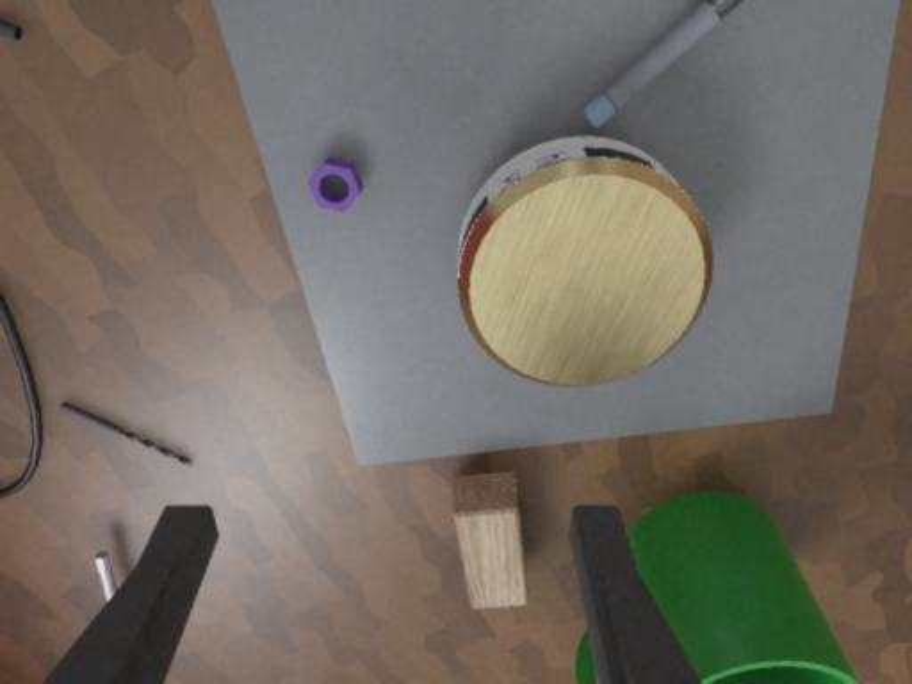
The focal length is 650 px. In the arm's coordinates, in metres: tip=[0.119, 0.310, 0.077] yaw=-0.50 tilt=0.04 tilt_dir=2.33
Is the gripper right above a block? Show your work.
Block: pixel (490, 538)
Going straight down, the gripper lands at: (433, 227)
Offset right in the image ~ 0.027 m
Offset up in the image ~ -0.138 m
Image right, in the arm's axes = (cos(yaw), sin(yaw)) = (cos(-0.50), sin(-0.50)) = (0.878, -0.479)
Image up, in the arm's axes = (-sin(yaw), cos(yaw)) = (0.479, 0.878)
Move = offset right * image right + offset up * image up = 0.027 * (0.878, -0.479) + (-0.138) * (0.479, 0.878) = (-0.042, -0.134) m
New position = tip + move = (0.119, 0.310) + (-0.042, -0.134) = (0.077, 0.176) m
Distance to move = sqrt((-0.042)**2 + (-0.134)**2) = 0.140 m
Lined up (within 0.02 m)? 0.140 >= 0.02, so no
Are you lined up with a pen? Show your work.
Pen: pixel (658, 59)
Going straight down, the gripper lands at: (433, 227)
Offset right in the image ~ 0.070 m
Offset up in the image ~ 0.061 m
Image right, in the arm's axes = (cos(yaw), sin(yaw)) = (cos(-0.50), sin(-0.50)) = (0.878, -0.479)
Image up, in the arm's axes = (-sin(yaw), cos(yaw)) = (0.479, 0.878)
Move = offset right * image right + offset up * image up = 0.070 * (0.878, -0.479) + 0.061 * (0.479, 0.878) = (0.091, 0.020) m
New position = tip + move = (0.119, 0.310) + (0.091, 0.020) = (0.210, 0.330) m
Distance to move = sqrt(0.091**2 + 0.020**2) = 0.093 m
Lined up (within 0.02 m)? 0.093 >= 0.02, so no
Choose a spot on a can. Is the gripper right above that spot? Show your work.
Can: pixel (581, 262)
Going straight down, the gripper lands at: (433, 227)
Offset right in the image ~ 0.050 m
Offset up in the image ~ 0.003 m
Image right, in the arm's axes = (cos(yaw), sin(yaw)) = (cos(-0.50), sin(-0.50)) = (0.878, -0.479)
Image up, in the arm's axes = (-sin(yaw), cos(yaw)) = (0.479, 0.878)
Move = offset right * image right + offset up * image up = 0.050 * (0.878, -0.479) + 0.003 * (0.479, 0.878) = (0.045, -0.021) m
New position = tip + move = (0.119, 0.310) + (0.045, -0.021) = (0.164, 0.289) m
Distance to move = sqrt(0.045**2 + (-0.021)**2) = 0.050 m
Lined up (within 0.02 m)? 0.050 >= 0.02, so no
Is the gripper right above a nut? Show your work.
Nut: pixel (330, 198)
Going straight down, the gripper lands at: (433, 227)
Offset right in the image ~ -0.037 m
Offset up in the image ~ 0.013 m
Image right, in the arm's axes = (cos(yaw), sin(yaw)) = (cos(-0.50), sin(-0.50)) = (0.878, -0.479)
Image up, in the arm's axes = (-sin(yaw), cos(yaw)) = (0.479, 0.878)
Move = offset right * image right + offset up * image up = -0.037 * (0.878, -0.479) + 0.013 * (0.479, 0.878) = (-0.026, 0.029) m
New position = tip + move = (0.119, 0.310) + (-0.026, 0.029) = (0.093, 0.339) m
Distance to move = sqrt((-0.026)**2 + 0.029**2) = 0.039 m
Lined up (within 0.02 m)? 0.039 >= 0.02, so no
